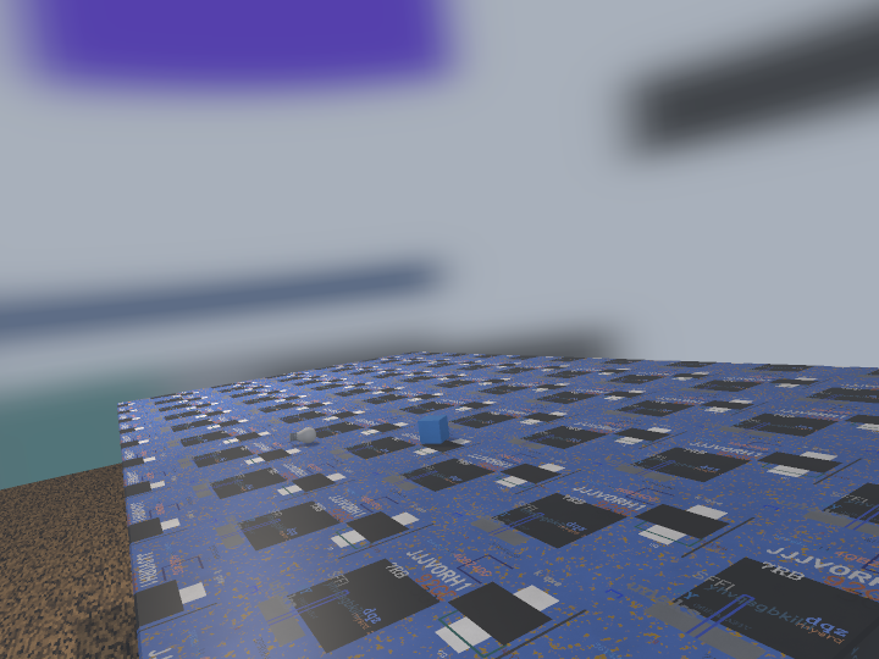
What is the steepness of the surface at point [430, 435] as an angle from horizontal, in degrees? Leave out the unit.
90
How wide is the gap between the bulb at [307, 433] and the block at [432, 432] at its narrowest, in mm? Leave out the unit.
196
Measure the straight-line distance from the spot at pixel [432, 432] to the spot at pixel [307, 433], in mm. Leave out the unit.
226
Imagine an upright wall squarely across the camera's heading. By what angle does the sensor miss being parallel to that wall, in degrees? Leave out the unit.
3
